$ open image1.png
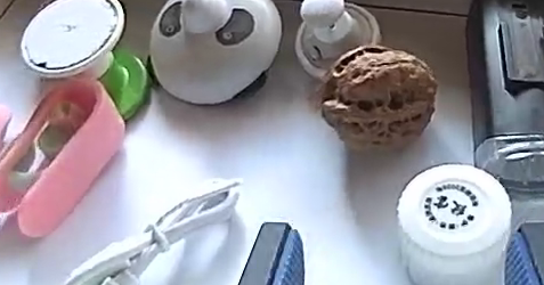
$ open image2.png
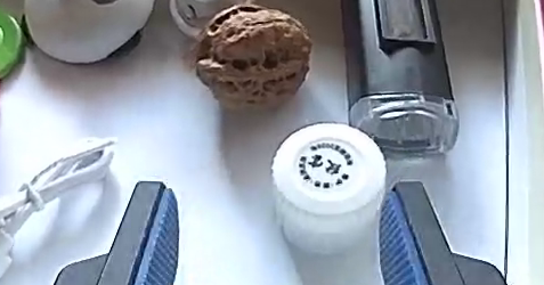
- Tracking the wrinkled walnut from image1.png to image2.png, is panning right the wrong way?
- Yes
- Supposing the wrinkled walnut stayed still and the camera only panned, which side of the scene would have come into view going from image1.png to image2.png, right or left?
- Right
